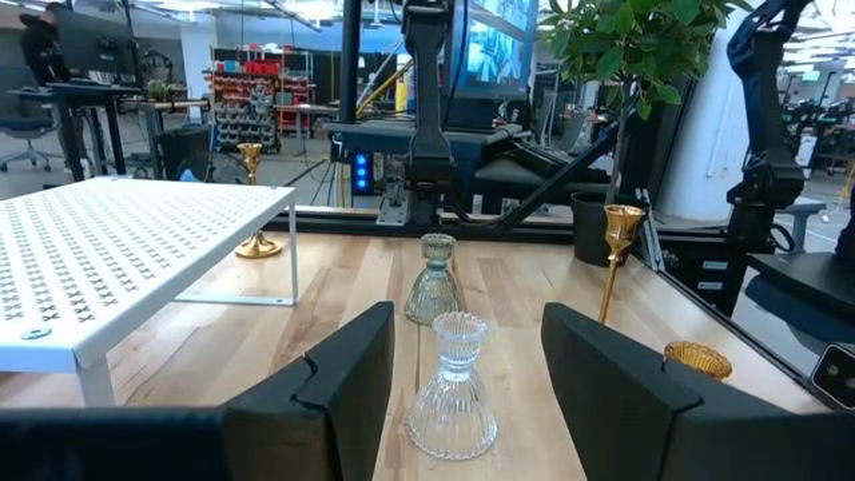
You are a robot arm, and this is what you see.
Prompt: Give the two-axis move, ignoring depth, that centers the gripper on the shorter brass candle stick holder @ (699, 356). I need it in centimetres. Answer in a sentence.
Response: Jog 17 centimetres to the right and 12 centimetres down.

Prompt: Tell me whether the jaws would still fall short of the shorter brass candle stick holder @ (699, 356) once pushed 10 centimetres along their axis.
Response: Yep

